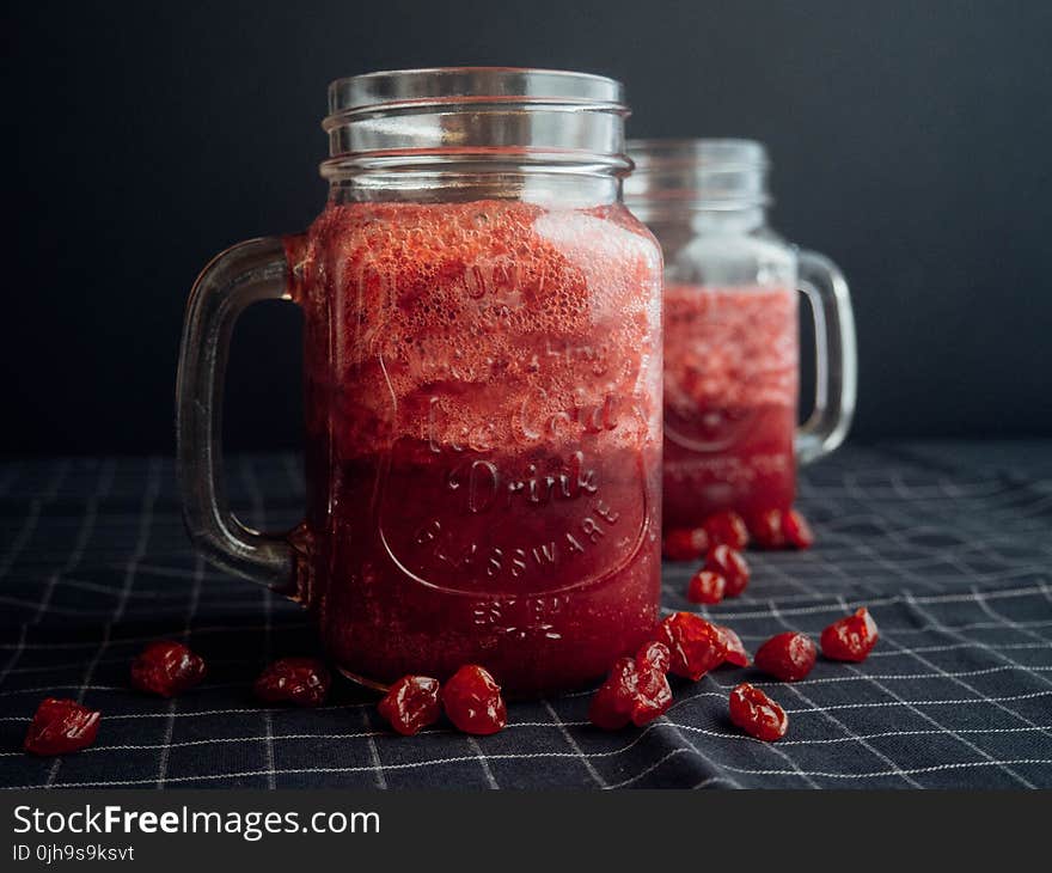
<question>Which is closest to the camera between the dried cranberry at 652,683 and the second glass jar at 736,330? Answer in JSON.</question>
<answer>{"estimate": "dried cranberry"}</answer>
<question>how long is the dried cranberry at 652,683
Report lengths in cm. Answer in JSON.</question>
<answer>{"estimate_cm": 1.8}</answer>
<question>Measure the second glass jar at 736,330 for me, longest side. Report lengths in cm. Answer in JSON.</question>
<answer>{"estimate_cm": 11.7}</answer>
